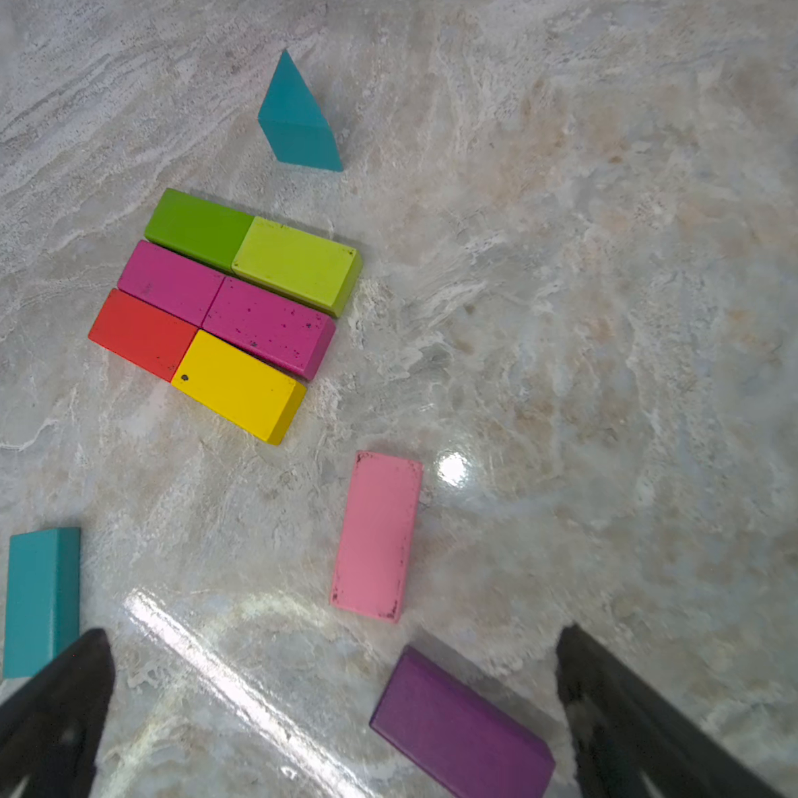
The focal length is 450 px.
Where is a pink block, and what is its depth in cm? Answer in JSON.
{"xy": [372, 563], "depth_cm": 18.4}
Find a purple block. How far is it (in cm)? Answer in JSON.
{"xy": [484, 757], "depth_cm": 16.1}
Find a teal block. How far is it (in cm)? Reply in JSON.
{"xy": [44, 552], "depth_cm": 21.9}
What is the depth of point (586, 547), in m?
0.18
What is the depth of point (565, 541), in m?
0.18
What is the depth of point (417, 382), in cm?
21.2
